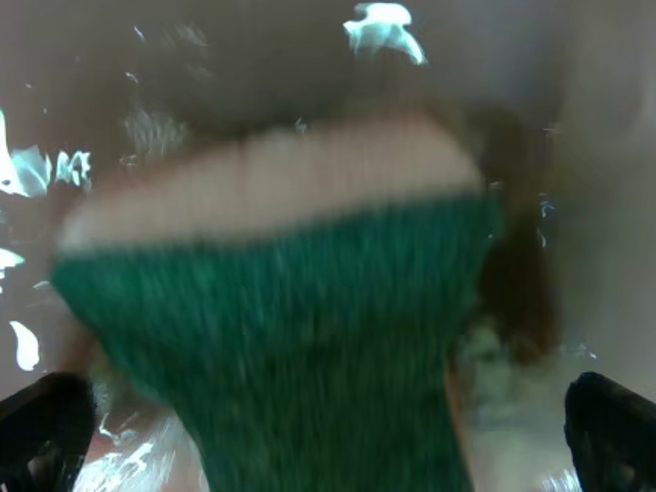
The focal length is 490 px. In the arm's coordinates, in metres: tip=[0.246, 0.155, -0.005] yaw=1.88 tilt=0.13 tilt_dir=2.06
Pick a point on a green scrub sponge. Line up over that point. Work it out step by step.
Green scrub sponge: at (284, 311)
Where the gripper would land: (325, 394)
Offset right in the image ≈ -0.007 m
Offset up in the image ≈ 0.026 m
Image right, in the arm's axes = (cos(yaw), sin(yaw)) = (cos(1.88), sin(1.88)) = (-0.304, 0.953)
Image up, in the arm's axes = (-sin(yaw), cos(yaw)) = (-0.953, -0.304)
Move = offset right × image right + offset up × image up = -0.007 × (-0.304, 0.953) + 0.026 × (-0.953, -0.304) = (-0.023, -0.015) m
Target = tip + move = (0.246, 0.155) + (-0.023, -0.015) = (0.223, 0.140) m
Distance to move = √((-0.023)² + (-0.015)²) = 0.027 m
Lined up to begin with (within 0.02 m)? 0.027 ≥ 0.02, so no
